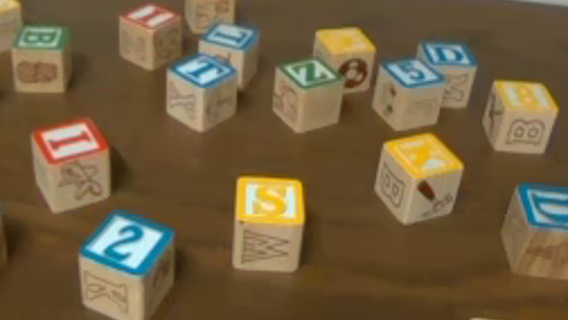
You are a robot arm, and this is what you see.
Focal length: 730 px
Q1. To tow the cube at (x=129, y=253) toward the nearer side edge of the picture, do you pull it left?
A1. Yes.

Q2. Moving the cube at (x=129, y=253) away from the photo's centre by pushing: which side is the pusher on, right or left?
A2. Right.

